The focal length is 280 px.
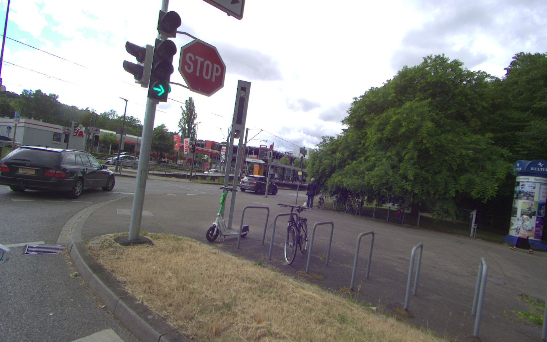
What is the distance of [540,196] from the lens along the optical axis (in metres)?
13.2

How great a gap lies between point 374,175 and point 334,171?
15.0 feet

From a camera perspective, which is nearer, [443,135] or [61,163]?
[61,163]

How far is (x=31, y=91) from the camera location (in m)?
76.6

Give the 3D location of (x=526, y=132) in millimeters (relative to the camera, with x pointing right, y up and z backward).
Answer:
(13438, 2340, -14984)

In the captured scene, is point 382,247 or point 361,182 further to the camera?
point 361,182

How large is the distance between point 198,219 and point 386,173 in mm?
10492

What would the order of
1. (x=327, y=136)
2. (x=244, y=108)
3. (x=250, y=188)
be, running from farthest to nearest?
(x=250, y=188) → (x=327, y=136) → (x=244, y=108)

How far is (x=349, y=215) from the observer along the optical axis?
1658cm

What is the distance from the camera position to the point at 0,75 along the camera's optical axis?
63.9ft

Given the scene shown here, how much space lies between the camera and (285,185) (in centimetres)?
4791

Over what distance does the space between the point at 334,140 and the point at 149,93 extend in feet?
60.2

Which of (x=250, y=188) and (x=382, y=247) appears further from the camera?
(x=250, y=188)

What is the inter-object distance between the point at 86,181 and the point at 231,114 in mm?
5519

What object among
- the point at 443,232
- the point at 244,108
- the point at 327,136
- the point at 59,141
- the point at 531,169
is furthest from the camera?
the point at 59,141

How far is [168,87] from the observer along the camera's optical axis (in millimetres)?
4399

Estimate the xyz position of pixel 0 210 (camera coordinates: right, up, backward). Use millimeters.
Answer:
(-6082, -674, -6232)

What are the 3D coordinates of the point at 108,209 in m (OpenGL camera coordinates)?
(-4.81, -0.85, -8.12)

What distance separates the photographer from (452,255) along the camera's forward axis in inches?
350

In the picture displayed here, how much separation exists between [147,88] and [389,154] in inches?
563

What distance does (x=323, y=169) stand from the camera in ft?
61.5

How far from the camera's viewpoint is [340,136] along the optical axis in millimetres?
21703

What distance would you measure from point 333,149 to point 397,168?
525cm
